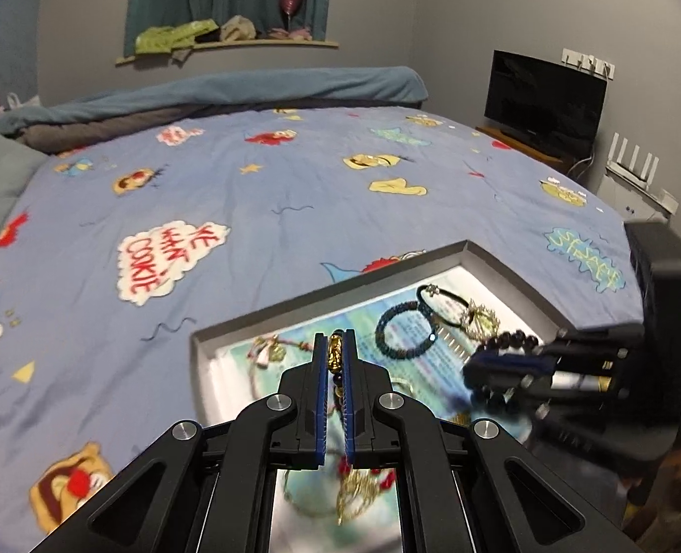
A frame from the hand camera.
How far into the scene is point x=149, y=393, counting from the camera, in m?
Somewhere near 0.196m.
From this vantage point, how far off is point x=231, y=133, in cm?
Roughly 72.5cm from the viewpoint.
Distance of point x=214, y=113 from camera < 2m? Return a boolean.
True
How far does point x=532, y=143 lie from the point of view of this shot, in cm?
Close to 128.0cm.
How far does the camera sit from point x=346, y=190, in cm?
47.5cm.
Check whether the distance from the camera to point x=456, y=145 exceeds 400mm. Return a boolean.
True
